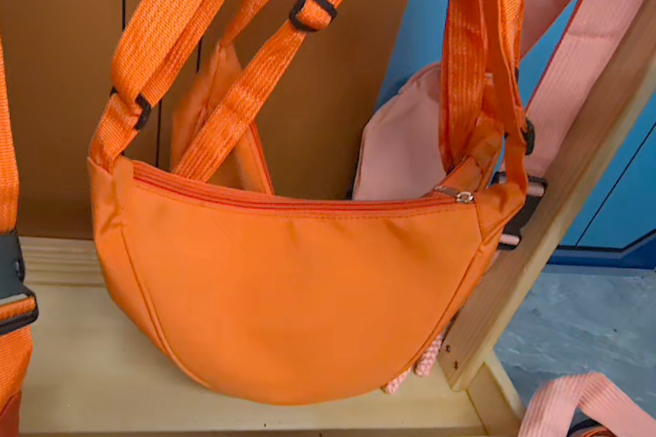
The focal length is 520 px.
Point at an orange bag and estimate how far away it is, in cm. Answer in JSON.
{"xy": [292, 300], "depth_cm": 39.2}
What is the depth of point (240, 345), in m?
0.398
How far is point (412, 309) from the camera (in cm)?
39.0
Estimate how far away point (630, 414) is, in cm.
47.4
